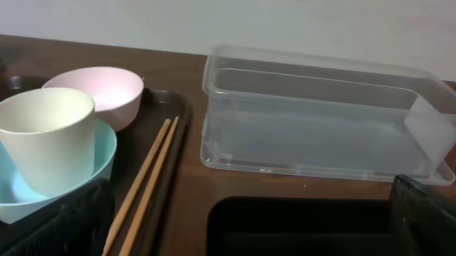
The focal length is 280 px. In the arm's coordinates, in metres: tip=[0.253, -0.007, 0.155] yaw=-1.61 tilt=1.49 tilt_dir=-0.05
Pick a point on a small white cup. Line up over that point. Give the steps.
Small white cup: pixel (42, 121)
Going straight down, the gripper lands: below the picture
Error right in the picture: about -0.186 m
Error up in the picture: about 0.152 m
Picture right, in the arm's axes = (cos(yaw), sin(yaw)) = (cos(-1.61), sin(-1.61)) = (-0.039, -0.999)
Picture up, in the arm's axes = (-sin(yaw), cos(yaw)) = (0.999, -0.039)
Move = error right * picture right + error up * picture up = -0.186 * (-0.039, -0.999) + 0.152 * (0.999, -0.039) = (0.159, 0.180) m
Target = tip + move = (0.253, -0.007) + (0.159, 0.180) = (0.412, 0.173) m
Distance to move = sqrt(0.159^2 + 0.180^2) = 0.240 m
Lined up already (within 0.02 m)? 0.240 >= 0.02, so no
